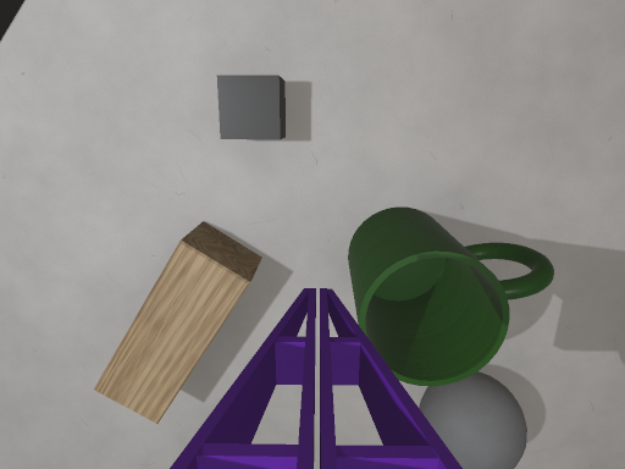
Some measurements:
Compute the depth of the spot at [402, 290] in camera coordinates.
A. 54.9 cm B. 27.8 cm
=> B
What distance separates the block at [252, 106] from the camera?
A. 22.0 cm B. 12.7 cm C. 38.2 cm
=> A
What's the distance to the mug at [433, 297] from the camera position?
A. 13.9 cm B. 26.5 cm
=> B
From where this photo was taken, how far away is the spot at [442, 125]?
A. 25.2 cm B. 12.4 cm
=> A
Of the spot at [480, 319] and the ball at [477, 421], which sits deeper in the scene?
A. the ball at [477, 421] B. the spot at [480, 319]
=> A
Where along the depth axis is the spot at [228, 145], counting from the camera?
A. 12.6 cm B. 53.3 cm C. 6.1 cm D. 25.9 cm
=> D
